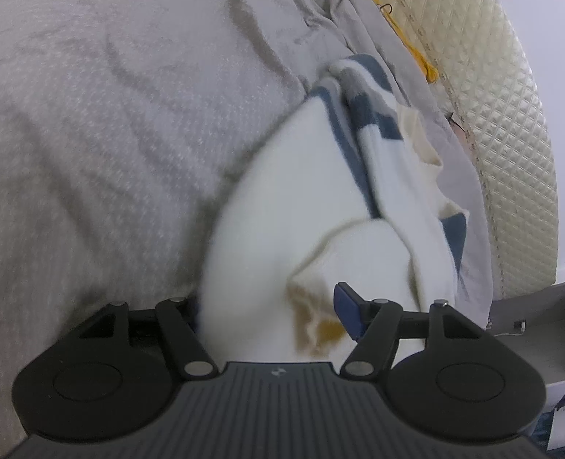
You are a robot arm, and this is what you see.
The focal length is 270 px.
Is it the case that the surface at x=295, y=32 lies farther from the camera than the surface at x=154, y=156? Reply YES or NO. YES
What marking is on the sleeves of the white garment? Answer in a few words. Dark blue bands
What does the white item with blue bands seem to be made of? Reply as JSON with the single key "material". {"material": "fabric"}
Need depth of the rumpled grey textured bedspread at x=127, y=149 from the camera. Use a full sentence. In this image, the depth of the rumpled grey textured bedspread at x=127, y=149 is roughly 0.131 meters.
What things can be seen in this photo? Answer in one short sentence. A white garment with dark blue bands lies on a rumpled grey cloth, with a pale quilted surface behind and black gripper fingers in front.
